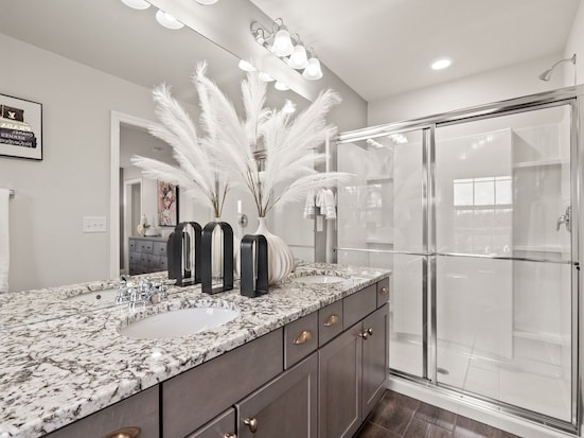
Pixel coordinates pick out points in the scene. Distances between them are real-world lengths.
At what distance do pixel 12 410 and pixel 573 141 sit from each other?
8.07ft

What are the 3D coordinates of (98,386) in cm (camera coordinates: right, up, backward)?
(-36, -31, -53)

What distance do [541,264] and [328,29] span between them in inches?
85.3

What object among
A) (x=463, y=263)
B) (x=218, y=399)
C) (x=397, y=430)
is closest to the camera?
(x=218, y=399)

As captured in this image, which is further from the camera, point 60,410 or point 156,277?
point 156,277

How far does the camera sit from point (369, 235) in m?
2.62

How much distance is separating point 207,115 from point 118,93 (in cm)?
34

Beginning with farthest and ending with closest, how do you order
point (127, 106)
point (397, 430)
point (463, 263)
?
point (463, 263) > point (397, 430) > point (127, 106)

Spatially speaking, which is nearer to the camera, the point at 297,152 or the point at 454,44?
the point at 297,152

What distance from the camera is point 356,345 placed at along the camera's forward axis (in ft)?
4.81

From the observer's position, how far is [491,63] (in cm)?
248

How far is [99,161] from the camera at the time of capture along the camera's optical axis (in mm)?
1067

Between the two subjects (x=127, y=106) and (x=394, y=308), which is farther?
(x=394, y=308)

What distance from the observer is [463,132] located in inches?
98.2

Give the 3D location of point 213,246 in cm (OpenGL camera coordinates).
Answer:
(-38, -13, -140)

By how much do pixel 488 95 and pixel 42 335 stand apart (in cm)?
330

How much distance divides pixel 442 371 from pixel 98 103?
2.58m

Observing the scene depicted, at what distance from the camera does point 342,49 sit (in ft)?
7.39

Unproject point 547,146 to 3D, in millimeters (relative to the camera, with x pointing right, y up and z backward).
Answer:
(1674, 473, -2021)

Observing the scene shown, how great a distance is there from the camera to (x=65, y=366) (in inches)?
24.0

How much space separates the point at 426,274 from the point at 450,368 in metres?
0.71

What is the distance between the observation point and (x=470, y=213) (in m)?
2.35

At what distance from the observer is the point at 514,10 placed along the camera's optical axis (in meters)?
1.87
